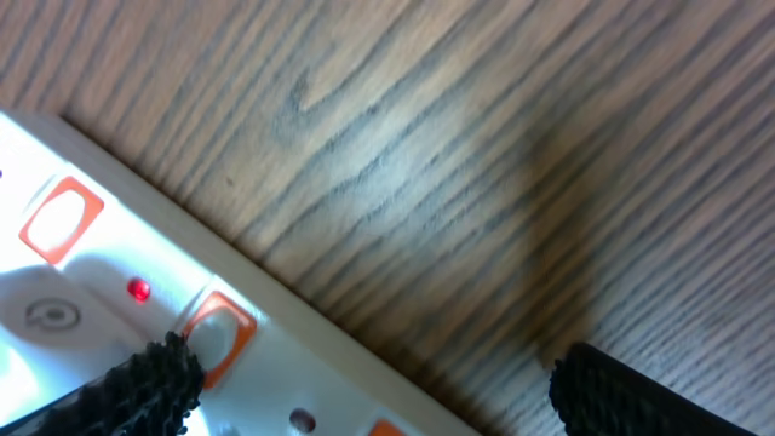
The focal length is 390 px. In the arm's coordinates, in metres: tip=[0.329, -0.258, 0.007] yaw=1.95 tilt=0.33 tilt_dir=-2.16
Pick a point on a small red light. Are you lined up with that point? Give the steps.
Small red light: at (138, 286)
Spot straight below the gripper: (396, 326)
Gap right in the picture ≈ -0.065 m
Gap up in the picture ≈ 0.014 m
Picture right, in the arm's axes = (cos(yaw), sin(yaw)) = (cos(1.95), sin(1.95)) = (-0.370, 0.929)
Picture up, in the arm's axes = (-sin(yaw), cos(yaw)) = (-0.929, -0.370)
Move = gap right × picture right + gap up × picture up = -0.065 × (-0.370, 0.929) + 0.014 × (-0.929, -0.370) = (0.011, -0.066) m
New position = tip + move = (0.329, -0.258) + (0.011, -0.066) = (0.340, -0.324) m
Length of the move = √(0.011² + (-0.066)²) = 0.067 m
Lined up (within 0.02 m)? 0.067 ≥ 0.02, so no
